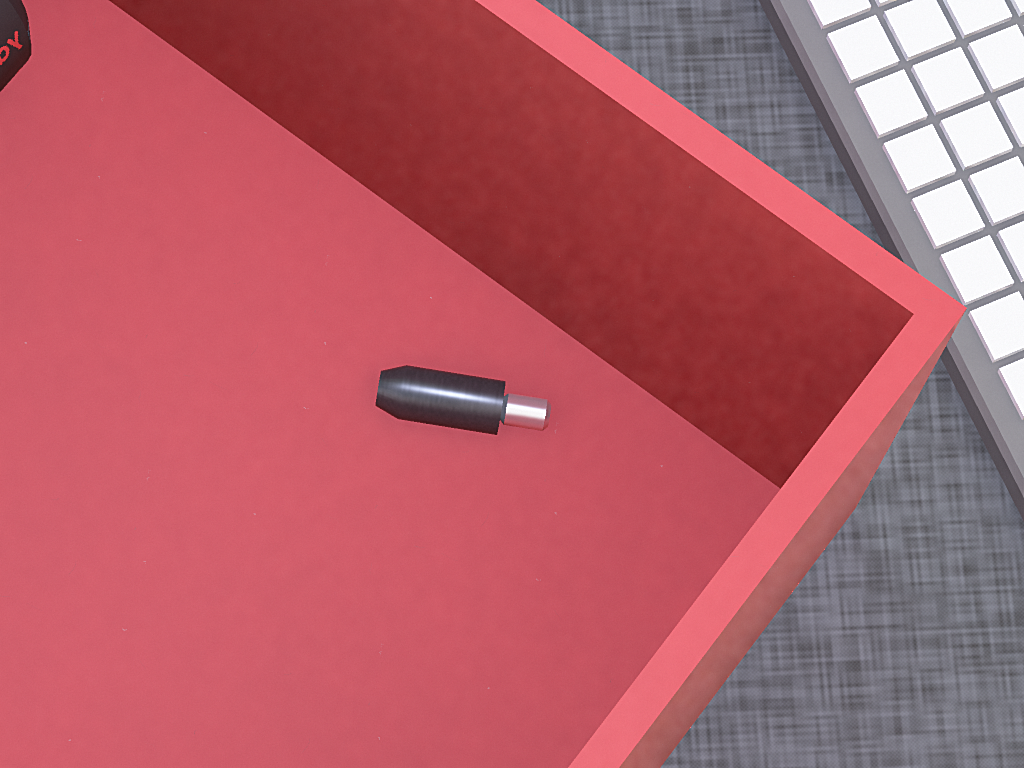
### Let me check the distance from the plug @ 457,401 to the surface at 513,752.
Straight-line distance, the plug @ 457,401 to the surface at 513,752: 101 mm.

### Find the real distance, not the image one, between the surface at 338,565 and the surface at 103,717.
The distance of the surface at 338,565 from the surface at 103,717 is about 79 mm.

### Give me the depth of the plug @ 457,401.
In this image, the depth of the plug @ 457,401 is roughly 1062 mm.

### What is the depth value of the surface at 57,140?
Measured from the camera, the surface at 57,140 is 1095 mm away.

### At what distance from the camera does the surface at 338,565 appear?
In camera coordinates, the surface at 338,565 has a depth of 1060 mm.

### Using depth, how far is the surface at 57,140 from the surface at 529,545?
Going straight from the surface at 57,140 to the surface at 529,545 covers 184 mm.

